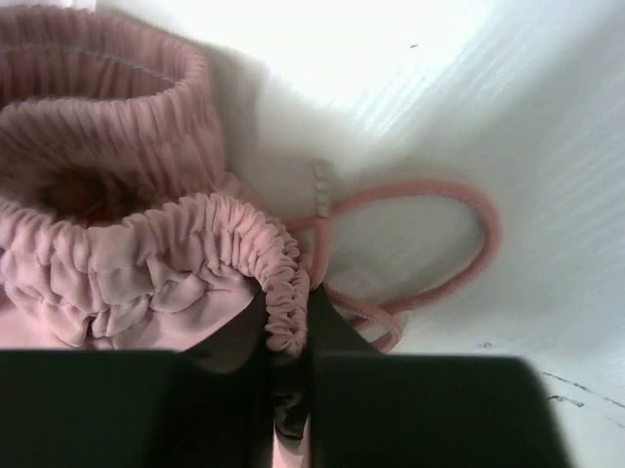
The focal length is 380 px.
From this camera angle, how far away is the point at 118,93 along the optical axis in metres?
0.12

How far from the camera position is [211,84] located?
0.359 ft

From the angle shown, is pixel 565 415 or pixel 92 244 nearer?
pixel 92 244

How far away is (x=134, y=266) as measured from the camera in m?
0.11

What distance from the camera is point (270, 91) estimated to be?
0.11 meters

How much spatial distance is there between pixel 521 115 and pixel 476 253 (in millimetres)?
44

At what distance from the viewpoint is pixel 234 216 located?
118mm

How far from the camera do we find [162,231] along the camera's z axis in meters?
0.11

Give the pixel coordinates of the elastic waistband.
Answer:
(278, 283)

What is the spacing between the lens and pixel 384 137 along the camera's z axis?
111mm

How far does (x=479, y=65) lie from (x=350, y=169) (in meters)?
0.04

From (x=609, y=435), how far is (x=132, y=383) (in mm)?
189

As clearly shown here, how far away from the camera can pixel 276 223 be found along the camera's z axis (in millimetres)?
120

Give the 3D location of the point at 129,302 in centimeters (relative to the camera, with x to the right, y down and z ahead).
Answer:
(-5.6, 1.9, 12.0)

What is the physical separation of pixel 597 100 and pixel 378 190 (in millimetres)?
57

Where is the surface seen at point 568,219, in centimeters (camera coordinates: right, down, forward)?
(7.3, -0.6, 10.9)

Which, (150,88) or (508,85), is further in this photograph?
(150,88)

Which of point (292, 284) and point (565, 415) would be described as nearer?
point (292, 284)
